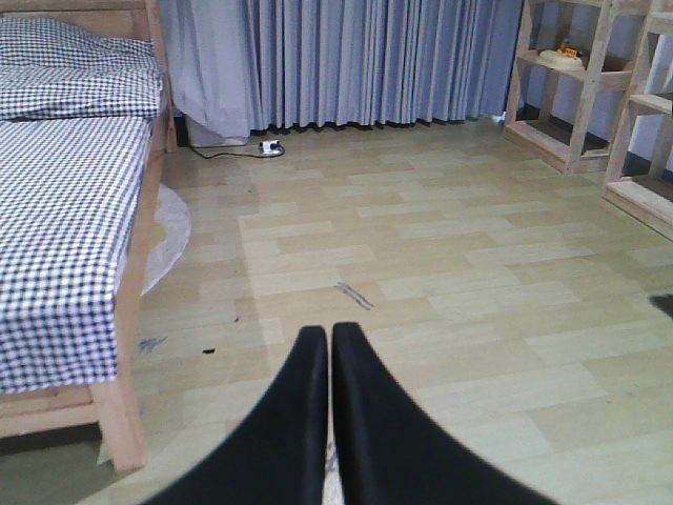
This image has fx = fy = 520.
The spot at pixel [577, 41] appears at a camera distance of 2.91 m.
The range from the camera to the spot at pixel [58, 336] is 0.94 m.
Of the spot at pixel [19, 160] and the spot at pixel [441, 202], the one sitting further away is the spot at pixel [441, 202].
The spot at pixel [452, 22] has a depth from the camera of 3.12 m.
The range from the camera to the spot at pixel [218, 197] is 2.39 m.
